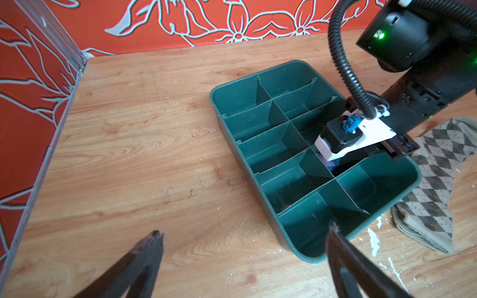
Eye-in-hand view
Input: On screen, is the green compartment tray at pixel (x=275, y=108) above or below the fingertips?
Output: Above
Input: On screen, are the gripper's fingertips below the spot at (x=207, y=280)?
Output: No
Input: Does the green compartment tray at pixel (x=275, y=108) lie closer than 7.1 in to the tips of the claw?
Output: No
